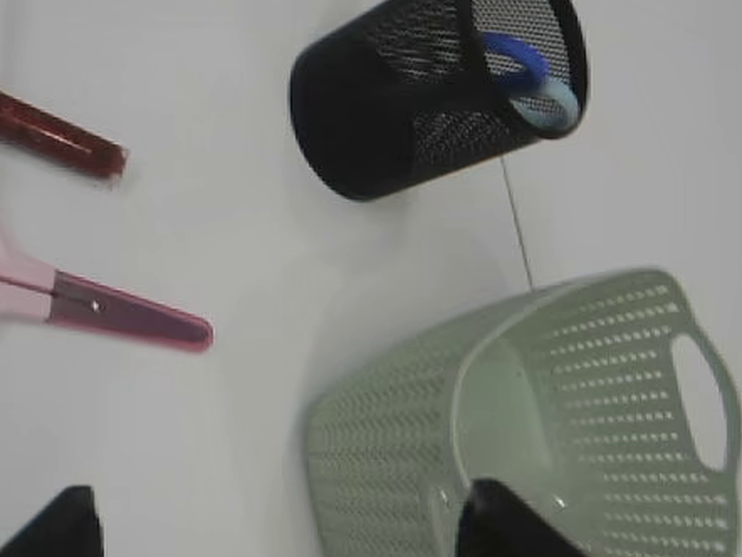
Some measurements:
Prompt: From the camera's view, which way, left or right, would the scissors need to slide to meet the gripper?
Response: Right.

Prompt: If the right side of the image is trimmed away right up to the gripper, is the scissors removed?
Response: No.

